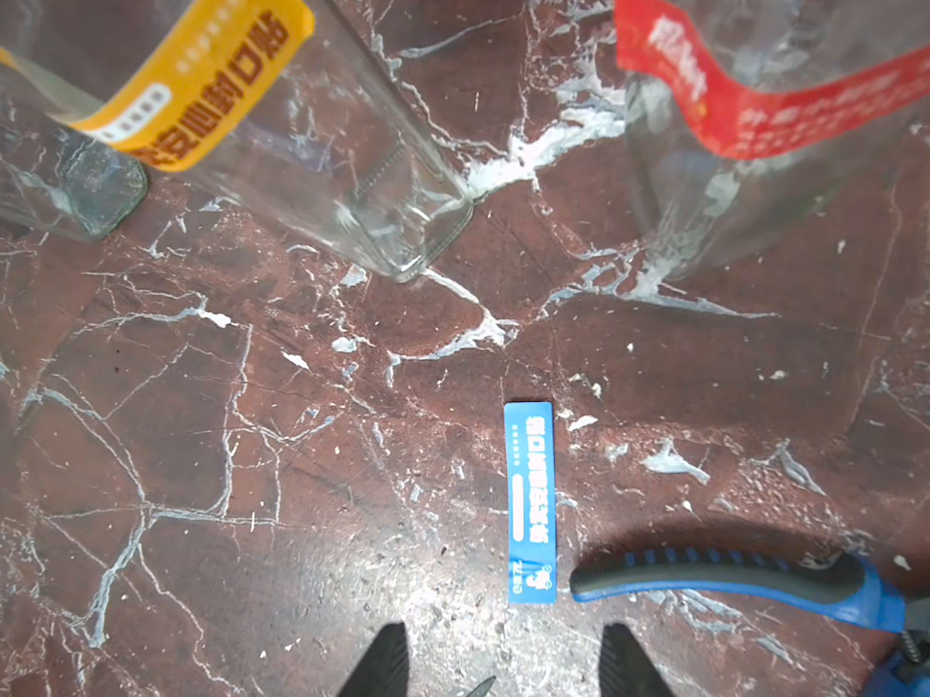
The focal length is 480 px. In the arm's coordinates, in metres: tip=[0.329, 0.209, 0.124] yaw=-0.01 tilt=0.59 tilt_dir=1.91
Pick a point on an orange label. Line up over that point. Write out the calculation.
Orange label: pixel (245, 25)
Going straight down, the gripper lands at: (560, 529)
Gap right in the picture ≈ -0.046 m
Gap up in the picture ≈ 0.113 m
Picture right, in the arm's axes = (cos(yaw), sin(yaw)) = (cos(-0.01), sin(-0.01)) = (1.000, -0.010)
Picture up, in the arm's axes = (-sin(yaw), cos(yaw)) = (0.010, 1.000)
Move = gap right × picture right + gap up × picture up = -0.046 × (1.000, -0.010) + 0.113 × (0.010, 1.000) = (-0.045, 0.113) m
Target = tip + move = (0.329, 0.209) + (-0.045, 0.113) = (0.284, 0.322) m
Length of the move = √((-0.045)² + 0.113²) = 0.122 m
Already lined up (within 0.02 m)? 0.122 ≥ 0.02, so no
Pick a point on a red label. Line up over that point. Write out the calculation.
Red label: pixel (746, 122)
Going straight down, the gripper lands at: (560, 529)
Gap right in the picture ≈ 0.043 m
Gap up in the picture ≈ 0.088 m
Picture right, in the arm's axes = (cos(yaw), sin(yaw)) = (cos(-0.01), sin(-0.01)) = (1.000, -0.010)
Picture up, in the arm's axes = (-sin(yaw), cos(yaw)) = (0.010, 1.000)
Move = gap right × picture right + gap up × picture up = 0.043 × (1.000, -0.010) + 0.088 × (0.010, 1.000) = (0.044, 0.088) m
Target = tip + move = (0.329, 0.209) + (0.044, 0.088) = (0.373, 0.297) m
Length of the move = √(0.044² + 0.088²) = 0.098 m
Already lined up (within 0.02 m)? 0.098 ≥ 0.02, so no
